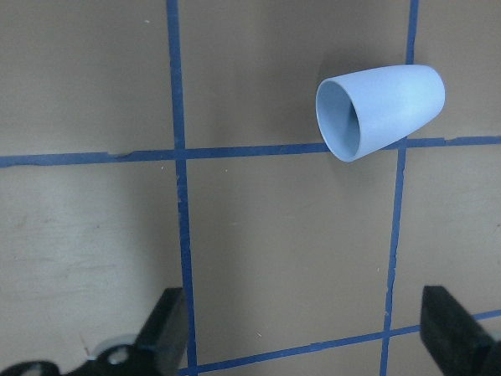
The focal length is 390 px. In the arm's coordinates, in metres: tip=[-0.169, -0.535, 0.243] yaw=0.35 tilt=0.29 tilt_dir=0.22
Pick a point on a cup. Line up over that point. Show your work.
Cup: pixel (369, 109)
Where the gripper would land: (221, 182)
Gap right in the picture ≈ 0.119 m
Gap up in the picture ≈ 0.069 m
Picture right, in the arm's axes = (cos(yaw), sin(yaw)) = (cos(0.35), sin(0.35)) = (0.939, 0.343)
Picture up, in the arm's axes = (-sin(yaw), cos(yaw)) = (-0.343, 0.939)
Move = gap right · picture right + gap up · picture up = 0.119 · (0.939, 0.343) + 0.069 · (-0.343, 0.939) = (0.088, 0.106) m
New position = tip + move = (-0.169, -0.535) + (0.088, 0.106) = (-0.081, -0.429) m
Length of the move = √(0.088² + 0.106²) = 0.138 m
Already lined up (within 0.02 m)? 0.138 ≥ 0.02, so no
